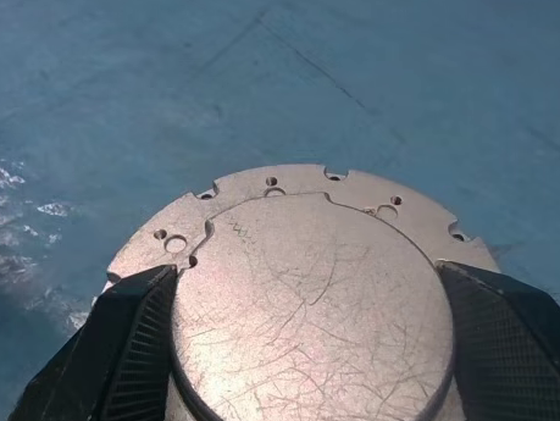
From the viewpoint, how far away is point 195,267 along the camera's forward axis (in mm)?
101

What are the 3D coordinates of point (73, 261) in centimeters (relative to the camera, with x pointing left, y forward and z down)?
(6.6, 14.9, 1.7)

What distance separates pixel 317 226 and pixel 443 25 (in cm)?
20.5

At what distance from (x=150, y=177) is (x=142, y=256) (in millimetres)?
72

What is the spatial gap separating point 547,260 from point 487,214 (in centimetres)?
2.5

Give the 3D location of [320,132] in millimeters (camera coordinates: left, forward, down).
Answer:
(-17, 200, -32)

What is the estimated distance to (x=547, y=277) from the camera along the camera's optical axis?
0.159 meters

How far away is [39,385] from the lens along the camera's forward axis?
64 mm

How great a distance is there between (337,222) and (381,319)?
2.4cm

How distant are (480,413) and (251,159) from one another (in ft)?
0.413

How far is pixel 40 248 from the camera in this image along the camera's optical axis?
152mm

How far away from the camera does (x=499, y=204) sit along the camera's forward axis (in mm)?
180

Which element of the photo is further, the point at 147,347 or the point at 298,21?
the point at 298,21

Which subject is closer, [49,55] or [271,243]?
[271,243]

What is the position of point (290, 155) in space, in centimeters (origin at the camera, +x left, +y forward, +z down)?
(-0.4, 19.0, -2.1)

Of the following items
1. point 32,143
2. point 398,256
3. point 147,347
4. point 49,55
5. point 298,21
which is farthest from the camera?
point 298,21

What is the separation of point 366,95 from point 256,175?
0.110 metres

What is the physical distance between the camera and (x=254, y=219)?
0.357 ft

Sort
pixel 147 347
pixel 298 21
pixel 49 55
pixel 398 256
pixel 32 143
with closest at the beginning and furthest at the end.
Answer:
pixel 147 347 → pixel 398 256 → pixel 32 143 → pixel 49 55 → pixel 298 21

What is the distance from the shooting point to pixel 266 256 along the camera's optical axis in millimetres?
102

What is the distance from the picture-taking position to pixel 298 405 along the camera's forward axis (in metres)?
0.082

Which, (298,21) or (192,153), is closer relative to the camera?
(192,153)

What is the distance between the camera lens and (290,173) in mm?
128
